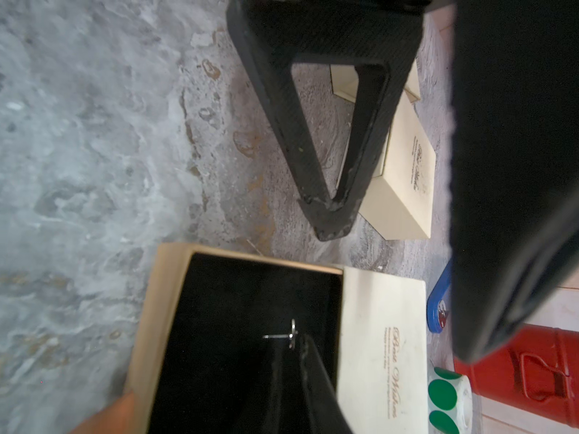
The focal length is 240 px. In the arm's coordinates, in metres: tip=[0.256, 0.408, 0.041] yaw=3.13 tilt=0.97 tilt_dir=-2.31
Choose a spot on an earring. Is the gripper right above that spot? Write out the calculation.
Earring: pixel (291, 335)
Spot straight below the gripper: (292, 351)
Gap right in the image ≈ 0.000 m
Gap up in the image ≈ 0.005 m
Image right, in the arm's axes = (cos(yaw), sin(yaw)) = (cos(3.13), sin(3.13)) = (-1.000, 0.012)
Image up, in the arm's axes = (-sin(yaw), cos(yaw)) = (-0.012, -1.000)
Move = gap right · image right + gap up · image up = 0.000 · (-1.000, 0.012) + 0.005 · (-0.012, -1.000) = (0.000, -0.005) m
Target = tip + move = (0.256, 0.408) + (0.000, -0.005) = (0.256, 0.403) m
Distance to move = √(0.000² + (-0.005)²) = 0.005 m
Lined up (within 0.02 m)? 0.005 < 0.02, so yes
